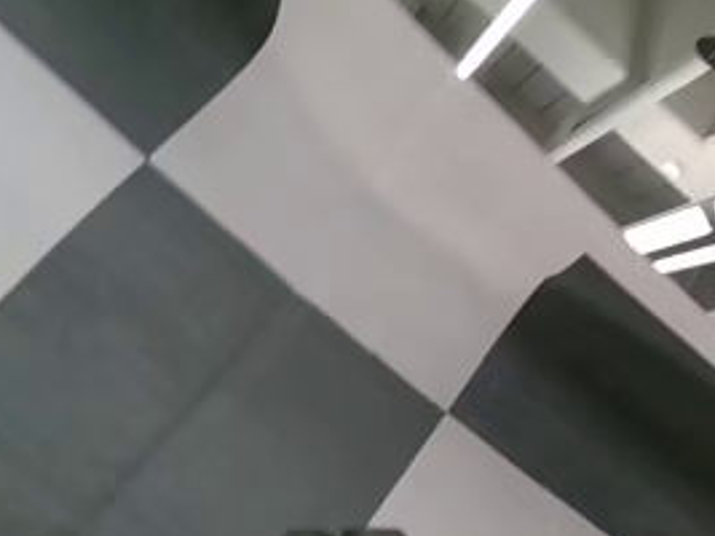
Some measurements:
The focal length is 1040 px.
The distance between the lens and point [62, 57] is 0.410m.
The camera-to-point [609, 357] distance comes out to 0.421m.
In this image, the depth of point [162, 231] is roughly 0.402m.
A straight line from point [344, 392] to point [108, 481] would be 0.091m long.
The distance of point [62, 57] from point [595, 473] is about 0.264m.
